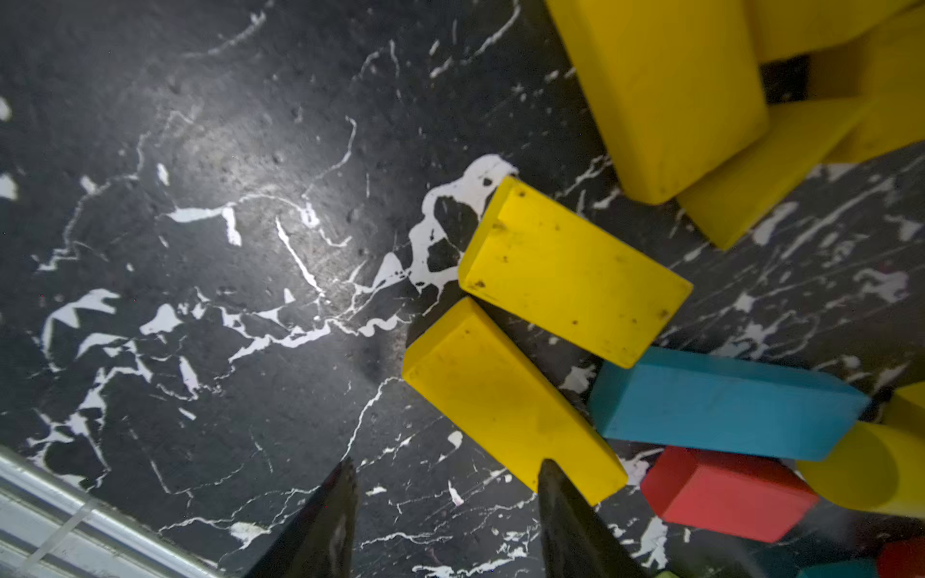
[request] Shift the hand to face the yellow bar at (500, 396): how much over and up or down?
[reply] right by 1.5 centimetres, up by 1.5 centimetres
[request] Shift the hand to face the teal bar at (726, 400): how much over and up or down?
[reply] right by 9.2 centimetres, up by 1.0 centimetres
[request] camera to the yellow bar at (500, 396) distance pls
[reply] 10.3 centimetres
